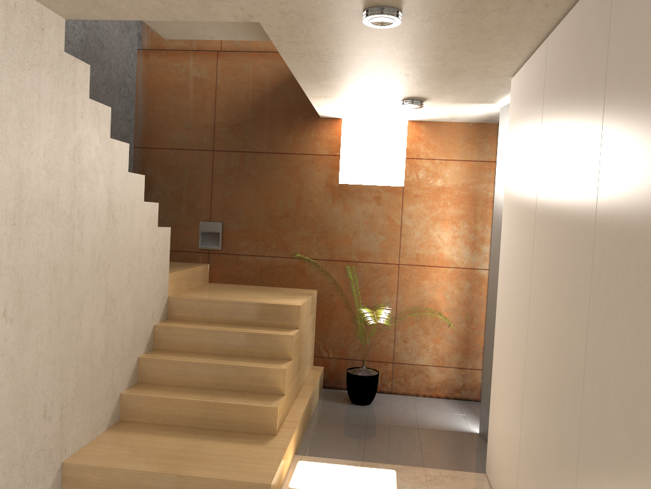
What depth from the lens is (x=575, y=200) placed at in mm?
2151

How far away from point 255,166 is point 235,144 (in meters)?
0.28

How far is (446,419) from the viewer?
465 centimetres

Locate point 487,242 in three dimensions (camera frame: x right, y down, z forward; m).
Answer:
(1.47, -0.01, 5.10)

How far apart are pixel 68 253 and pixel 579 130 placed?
2.53m

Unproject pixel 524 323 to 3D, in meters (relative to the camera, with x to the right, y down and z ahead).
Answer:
(0.99, 0.39, 2.81)

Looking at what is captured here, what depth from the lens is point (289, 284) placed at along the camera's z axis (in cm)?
531

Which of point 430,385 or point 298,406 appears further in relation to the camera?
point 430,385

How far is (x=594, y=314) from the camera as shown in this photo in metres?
1.89

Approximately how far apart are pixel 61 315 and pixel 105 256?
522 mm

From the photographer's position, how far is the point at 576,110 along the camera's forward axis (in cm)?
220

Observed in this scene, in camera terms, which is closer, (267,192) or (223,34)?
(223,34)

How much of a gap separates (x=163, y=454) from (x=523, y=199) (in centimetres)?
245

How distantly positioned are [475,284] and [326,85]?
91.2 inches

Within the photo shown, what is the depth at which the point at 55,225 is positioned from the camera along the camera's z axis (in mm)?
2863

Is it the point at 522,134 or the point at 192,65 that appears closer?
the point at 522,134

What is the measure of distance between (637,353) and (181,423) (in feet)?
9.46

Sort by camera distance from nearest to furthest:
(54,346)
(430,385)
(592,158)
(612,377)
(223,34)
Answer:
1. (612,377)
2. (592,158)
3. (54,346)
4. (223,34)
5. (430,385)

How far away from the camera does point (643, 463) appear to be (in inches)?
58.7

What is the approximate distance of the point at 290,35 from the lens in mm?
2921

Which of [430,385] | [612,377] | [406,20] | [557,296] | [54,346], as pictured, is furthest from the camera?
[430,385]

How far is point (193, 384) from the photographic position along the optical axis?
3889 millimetres

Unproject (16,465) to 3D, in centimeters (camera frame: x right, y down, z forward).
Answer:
(-146, 104, 266)
